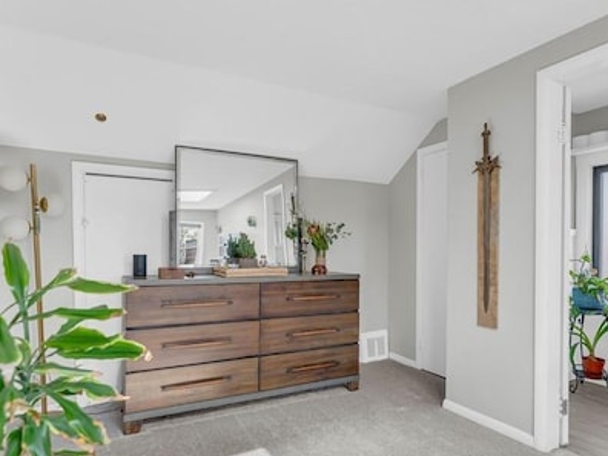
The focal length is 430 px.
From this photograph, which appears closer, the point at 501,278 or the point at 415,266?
the point at 501,278

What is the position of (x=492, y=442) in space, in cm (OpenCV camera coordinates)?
(119, 135, 258)

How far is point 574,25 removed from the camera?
7.91 feet

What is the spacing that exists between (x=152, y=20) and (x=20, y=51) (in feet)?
2.91

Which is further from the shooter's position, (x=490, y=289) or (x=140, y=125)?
(x=140, y=125)

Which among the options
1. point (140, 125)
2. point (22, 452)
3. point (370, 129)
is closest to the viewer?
point (22, 452)

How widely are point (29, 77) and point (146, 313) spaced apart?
5.49ft

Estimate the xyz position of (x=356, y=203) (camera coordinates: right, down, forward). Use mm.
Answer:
(582, -257, 4662)

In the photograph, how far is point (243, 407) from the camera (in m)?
3.24

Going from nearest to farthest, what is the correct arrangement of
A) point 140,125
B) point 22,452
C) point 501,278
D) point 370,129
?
point 22,452 → point 501,278 → point 140,125 → point 370,129

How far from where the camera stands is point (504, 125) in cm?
285

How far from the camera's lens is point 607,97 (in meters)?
3.54

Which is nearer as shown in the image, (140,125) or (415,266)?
(140,125)

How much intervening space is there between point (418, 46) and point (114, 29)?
5.85 feet

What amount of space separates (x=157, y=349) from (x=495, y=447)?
2.27 metres

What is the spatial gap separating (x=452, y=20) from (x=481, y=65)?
0.66 metres

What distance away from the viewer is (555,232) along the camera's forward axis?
2.59 m

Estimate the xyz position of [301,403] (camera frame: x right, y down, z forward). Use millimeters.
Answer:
(-14, 1394, 3330)

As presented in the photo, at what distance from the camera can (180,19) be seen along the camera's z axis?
243 centimetres

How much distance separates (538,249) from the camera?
2572 millimetres

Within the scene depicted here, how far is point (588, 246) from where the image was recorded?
3.90m

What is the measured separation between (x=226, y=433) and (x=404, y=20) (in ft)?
8.98

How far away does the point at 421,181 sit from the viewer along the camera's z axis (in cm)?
436
